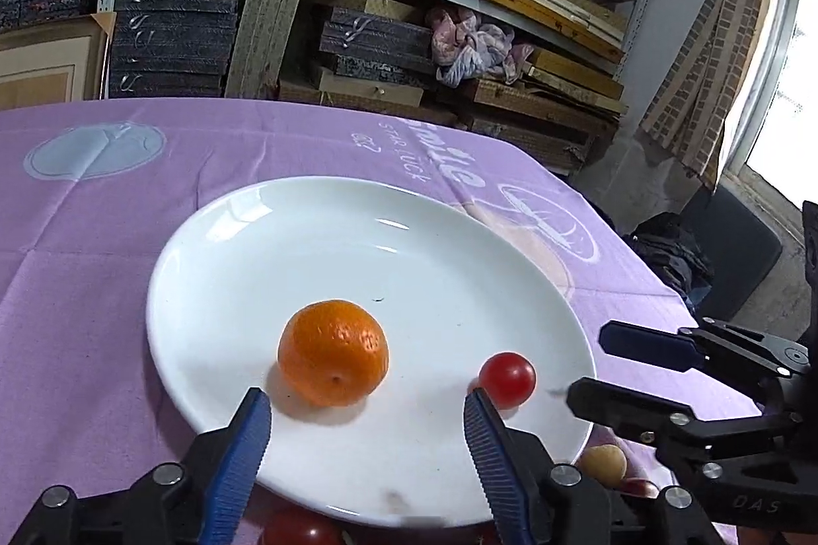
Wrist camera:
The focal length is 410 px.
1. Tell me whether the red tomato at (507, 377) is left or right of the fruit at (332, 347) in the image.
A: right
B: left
A
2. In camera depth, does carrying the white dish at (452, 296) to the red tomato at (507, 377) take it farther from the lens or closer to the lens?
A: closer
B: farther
A
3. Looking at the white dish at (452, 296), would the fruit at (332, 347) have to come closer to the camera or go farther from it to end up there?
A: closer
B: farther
B
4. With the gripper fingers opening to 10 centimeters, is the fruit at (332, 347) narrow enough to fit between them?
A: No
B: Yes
B
